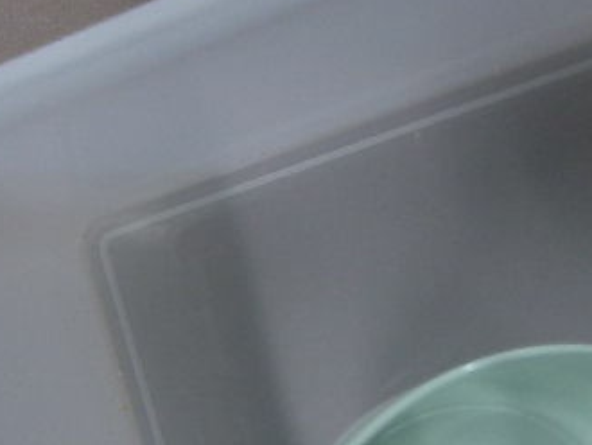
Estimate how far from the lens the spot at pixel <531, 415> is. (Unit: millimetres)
215 millimetres
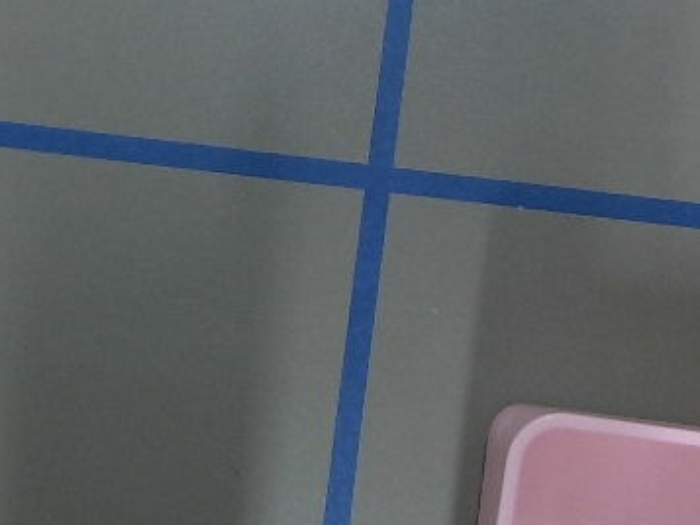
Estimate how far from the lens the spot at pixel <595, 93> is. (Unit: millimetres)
353 millimetres
